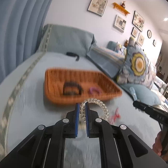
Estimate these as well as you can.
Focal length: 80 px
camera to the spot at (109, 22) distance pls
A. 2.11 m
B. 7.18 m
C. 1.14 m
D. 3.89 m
C
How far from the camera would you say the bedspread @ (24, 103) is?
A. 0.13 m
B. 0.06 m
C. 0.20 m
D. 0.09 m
C
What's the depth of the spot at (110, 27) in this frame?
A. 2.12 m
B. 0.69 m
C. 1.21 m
C
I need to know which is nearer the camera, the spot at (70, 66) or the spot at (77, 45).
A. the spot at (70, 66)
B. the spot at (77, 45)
A
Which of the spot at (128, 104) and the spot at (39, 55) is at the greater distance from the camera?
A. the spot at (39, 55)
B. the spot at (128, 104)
A
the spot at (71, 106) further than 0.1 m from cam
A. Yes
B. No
A
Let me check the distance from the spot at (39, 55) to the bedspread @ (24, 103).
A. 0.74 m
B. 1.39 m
A
